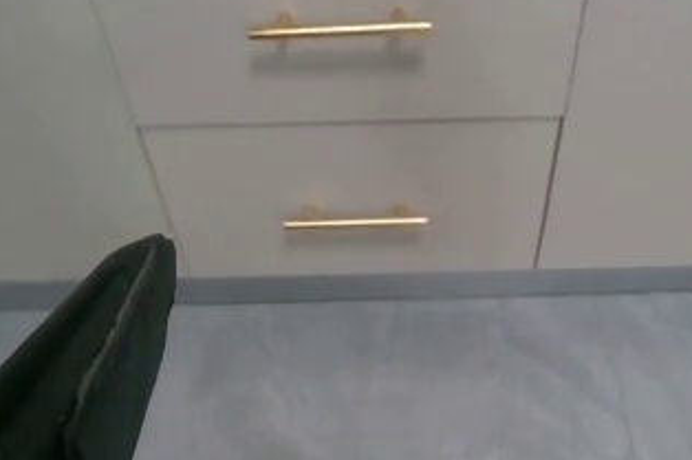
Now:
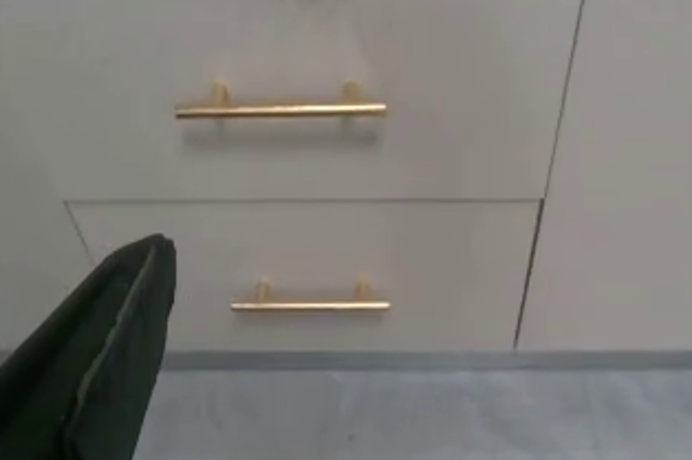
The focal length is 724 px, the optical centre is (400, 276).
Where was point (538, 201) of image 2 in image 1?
[558, 119]
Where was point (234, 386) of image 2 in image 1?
[277, 315]
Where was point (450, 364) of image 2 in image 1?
[474, 292]
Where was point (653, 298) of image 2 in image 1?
[660, 215]
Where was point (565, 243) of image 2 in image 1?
[581, 161]
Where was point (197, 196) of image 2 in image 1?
[257, 120]
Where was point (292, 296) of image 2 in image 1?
[336, 218]
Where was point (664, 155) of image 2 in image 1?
[669, 72]
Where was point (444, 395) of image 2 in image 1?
[469, 318]
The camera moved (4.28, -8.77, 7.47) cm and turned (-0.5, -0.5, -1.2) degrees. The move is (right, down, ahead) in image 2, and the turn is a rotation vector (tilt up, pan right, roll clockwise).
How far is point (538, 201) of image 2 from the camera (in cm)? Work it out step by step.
Same point in image 1: (558, 119)
Lens distortion: small
Corrected for the turn = (558, 119) rotated by (0.5, 0.5, 1.2) degrees = (568, 115)
Disparity in y = 115 − 201 = -86 px
Pixels from centre = 115 − 276 = -161 px
Depth = (focal length × move down − pixels from centre × move ahead) / disparity = (724 × (-8.77) − (-161) × 7.47) / (-86) = (-6349.48 − (-1202.67)) / (-86) = -5146.81 / (-86) = 59.8 cm
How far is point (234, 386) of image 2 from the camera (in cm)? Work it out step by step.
Same point in image 1: (277, 315)
Lens distortion: small
Corrected for the turn = (277, 315) rotated by (0.5, 0.5, 1.2) degrees = (283, 306)
Disparity in y = 306 − 386 = -80 px
Pixels from centre = 306 − 276 = 30 px
Depth = (focal length × move down − pixels from centre × move ahead) / disparity = (724 × (-8.77) − 30 × 7.47) / (-80) = (-6349.48 − 224.1) / (-80) = -6573.58 / (-80) = 82.2 cm
